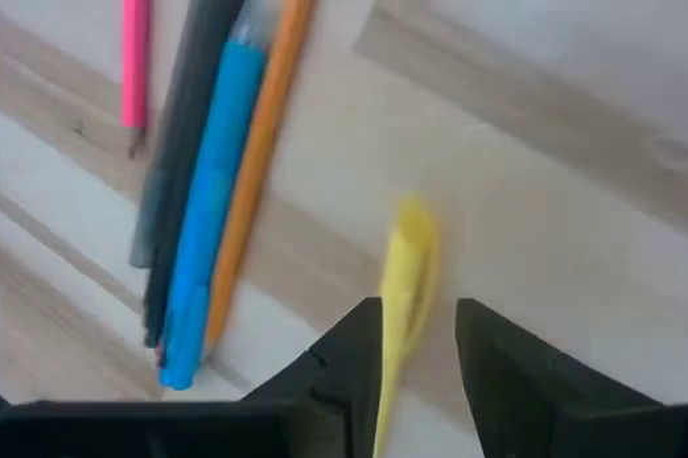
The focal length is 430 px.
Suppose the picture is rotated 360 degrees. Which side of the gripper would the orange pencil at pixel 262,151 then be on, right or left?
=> left
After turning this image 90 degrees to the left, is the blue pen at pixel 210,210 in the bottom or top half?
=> bottom
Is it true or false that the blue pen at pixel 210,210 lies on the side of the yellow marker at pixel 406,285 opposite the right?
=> true
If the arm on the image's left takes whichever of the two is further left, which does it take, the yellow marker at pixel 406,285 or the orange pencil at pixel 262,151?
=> the orange pencil
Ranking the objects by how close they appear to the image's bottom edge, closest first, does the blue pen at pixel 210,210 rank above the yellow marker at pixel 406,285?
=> no
